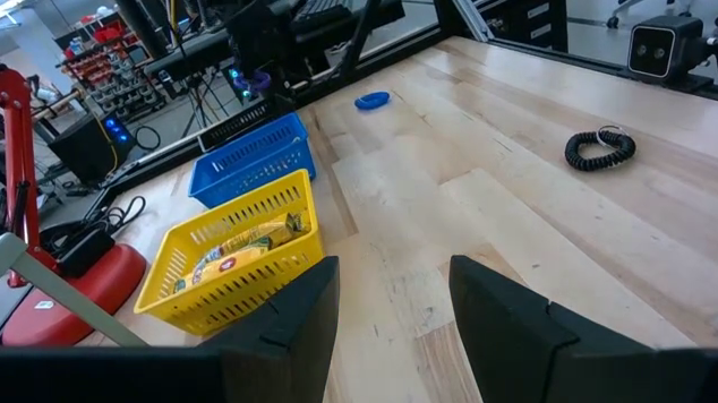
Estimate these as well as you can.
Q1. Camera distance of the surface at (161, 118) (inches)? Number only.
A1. 208.1

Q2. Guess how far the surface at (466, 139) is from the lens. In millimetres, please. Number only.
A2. 399

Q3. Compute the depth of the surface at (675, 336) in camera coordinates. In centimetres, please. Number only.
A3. 18.1

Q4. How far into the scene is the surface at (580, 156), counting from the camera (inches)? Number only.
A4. 12.1

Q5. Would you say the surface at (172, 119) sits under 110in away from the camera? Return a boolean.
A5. False

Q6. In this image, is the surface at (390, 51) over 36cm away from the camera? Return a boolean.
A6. True

